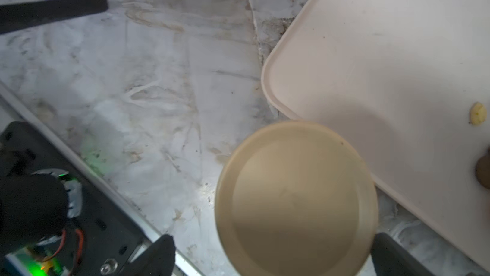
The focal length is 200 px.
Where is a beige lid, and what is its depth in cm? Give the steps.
Position in the image: (295, 203)
Edge pixels: (219, 236), (373, 185)
Size in pixels = √((373 − 219)² + (236 − 185)²) = 162 px
True size ≈ 7.8 cm
Depth = focal length × true size ÷ size in pixels = 200 × 7.8 ÷ 162 = 9.6 cm
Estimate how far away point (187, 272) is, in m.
0.207
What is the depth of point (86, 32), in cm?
24.5
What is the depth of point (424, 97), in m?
0.204
